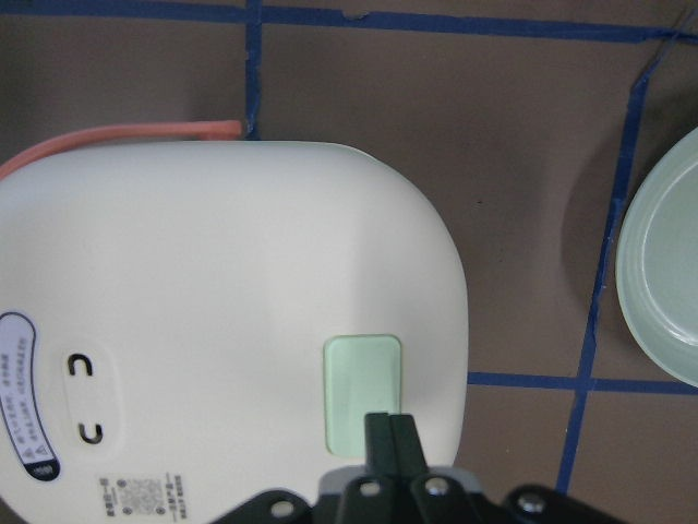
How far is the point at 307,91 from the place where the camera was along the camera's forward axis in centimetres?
31.7

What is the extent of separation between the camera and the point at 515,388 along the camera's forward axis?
1.211ft

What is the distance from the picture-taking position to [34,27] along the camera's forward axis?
310 millimetres

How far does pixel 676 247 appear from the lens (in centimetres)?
33.0

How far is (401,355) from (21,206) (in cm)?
14.0

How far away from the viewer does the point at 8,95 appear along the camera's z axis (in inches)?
12.69

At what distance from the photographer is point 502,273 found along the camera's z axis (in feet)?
1.137

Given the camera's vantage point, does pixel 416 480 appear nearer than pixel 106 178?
Yes

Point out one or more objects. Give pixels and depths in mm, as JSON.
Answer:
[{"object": "pale green button", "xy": [362, 377], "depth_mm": 179}]

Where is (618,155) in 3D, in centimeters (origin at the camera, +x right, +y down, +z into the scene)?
(17.1, -6.7, 32.6)

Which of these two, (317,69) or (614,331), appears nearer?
(317,69)

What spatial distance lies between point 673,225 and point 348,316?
0.854 ft

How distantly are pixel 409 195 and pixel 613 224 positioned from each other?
0.714 ft

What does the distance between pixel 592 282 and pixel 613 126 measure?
104mm

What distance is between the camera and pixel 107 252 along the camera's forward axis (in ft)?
0.555

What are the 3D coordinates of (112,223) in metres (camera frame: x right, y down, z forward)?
(-0.081, -0.012, 0.169)

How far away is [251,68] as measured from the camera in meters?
0.314

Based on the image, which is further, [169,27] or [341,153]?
[169,27]
